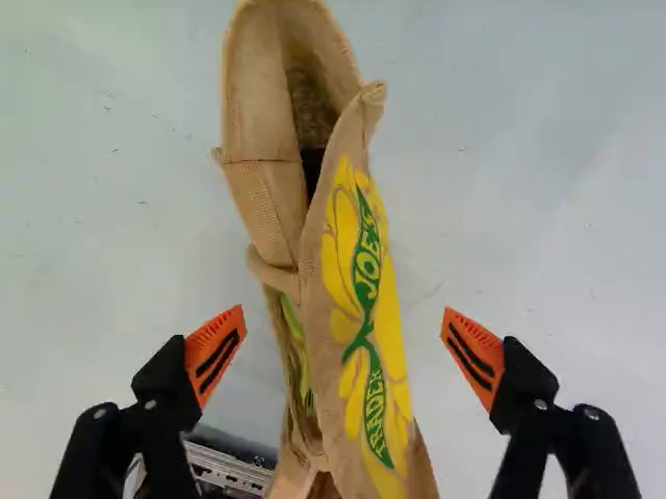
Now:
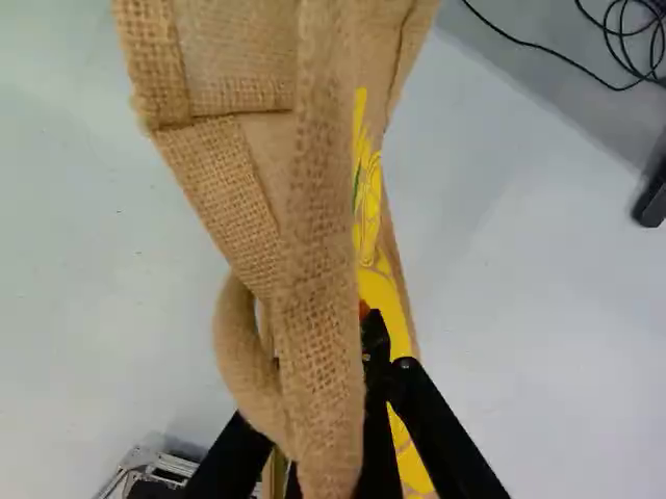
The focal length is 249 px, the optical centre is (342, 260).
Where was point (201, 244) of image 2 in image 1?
[217, 191]
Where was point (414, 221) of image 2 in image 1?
[500, 161]
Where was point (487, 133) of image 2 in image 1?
[608, 36]
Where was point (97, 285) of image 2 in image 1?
[96, 242]
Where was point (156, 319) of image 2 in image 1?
[167, 285]
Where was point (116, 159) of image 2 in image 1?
[109, 79]
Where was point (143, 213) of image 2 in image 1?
[144, 150]
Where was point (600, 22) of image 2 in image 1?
out of view
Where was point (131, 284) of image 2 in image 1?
[135, 241]
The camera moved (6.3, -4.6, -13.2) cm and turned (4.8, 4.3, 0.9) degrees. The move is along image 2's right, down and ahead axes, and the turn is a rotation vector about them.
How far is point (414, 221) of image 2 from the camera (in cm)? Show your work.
Same point in image 1: (500, 161)
Lens distortion: small
Without the rotation = (500, 161) rotated by (-4.8, -4.3, -0.9) degrees = (470, 186)
Parallax in x = 470 − 414 = 56 px
Pixels from centre = 470 − 342 = 128 px
Depth = (focal length × move right − pixels from centre × move ahead) / parallax = (249 × 6.3 − 128 × (-13.2)) / 56 = (1568.7 − (-1689.6)) / 56 = 3258.3 / 56 = 58.2 cm
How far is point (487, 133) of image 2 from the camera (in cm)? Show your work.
Same point in image 1: (608, 36)
Lens distortion: too large to triangulate
Estimated depth ≈ 56.0 cm
